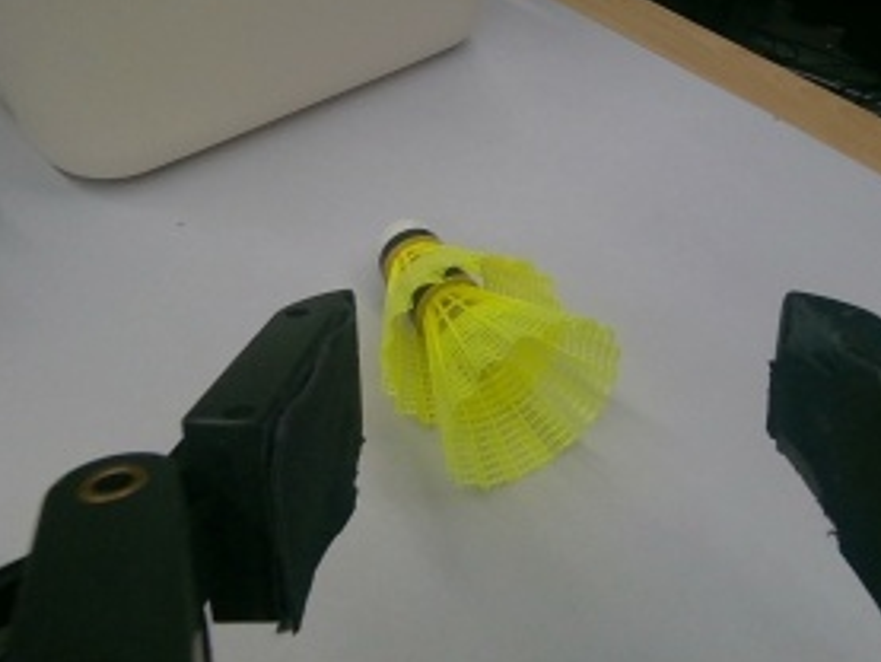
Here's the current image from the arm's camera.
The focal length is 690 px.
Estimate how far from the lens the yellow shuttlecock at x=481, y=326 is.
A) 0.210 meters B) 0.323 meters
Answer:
A
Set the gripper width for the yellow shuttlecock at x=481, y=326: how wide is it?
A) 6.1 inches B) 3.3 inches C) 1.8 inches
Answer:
B
